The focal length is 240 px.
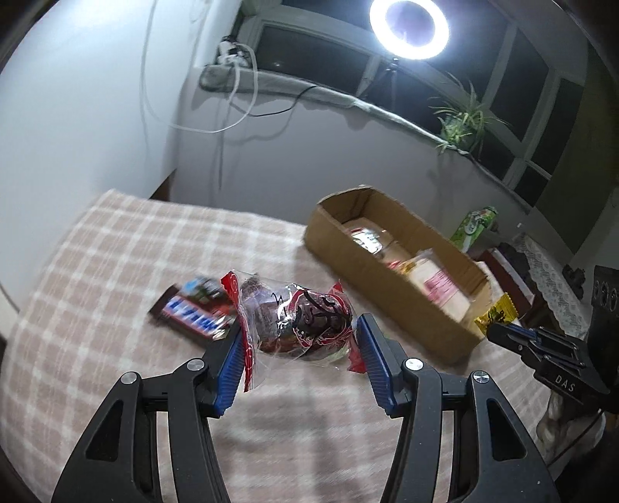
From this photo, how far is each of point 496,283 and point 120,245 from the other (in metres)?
0.699

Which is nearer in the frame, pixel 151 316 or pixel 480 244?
pixel 151 316

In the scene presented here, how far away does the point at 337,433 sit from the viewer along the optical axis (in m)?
0.154

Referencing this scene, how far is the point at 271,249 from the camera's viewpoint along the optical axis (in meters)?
0.291

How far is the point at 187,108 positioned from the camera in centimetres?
50.8

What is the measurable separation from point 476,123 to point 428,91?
0.668 feet

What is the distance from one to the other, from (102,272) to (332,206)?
0.984 feet

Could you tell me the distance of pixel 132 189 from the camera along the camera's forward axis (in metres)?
0.389

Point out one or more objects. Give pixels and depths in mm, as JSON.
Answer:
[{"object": "box", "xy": [391, 286], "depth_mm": 241}]

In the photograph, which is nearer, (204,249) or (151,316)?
(151,316)

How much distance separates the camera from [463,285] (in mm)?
331

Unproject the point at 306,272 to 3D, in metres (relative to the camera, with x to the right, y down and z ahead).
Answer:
(0.001, 0.017, 0.282)

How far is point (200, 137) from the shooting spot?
0.576m

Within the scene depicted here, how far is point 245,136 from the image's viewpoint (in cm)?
59.4

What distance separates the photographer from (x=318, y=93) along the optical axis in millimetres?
525

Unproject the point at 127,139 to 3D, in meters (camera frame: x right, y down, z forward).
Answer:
(-0.326, -0.216, 0.304)

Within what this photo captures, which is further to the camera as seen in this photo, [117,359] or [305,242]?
[305,242]

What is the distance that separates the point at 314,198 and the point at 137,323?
2.155 ft
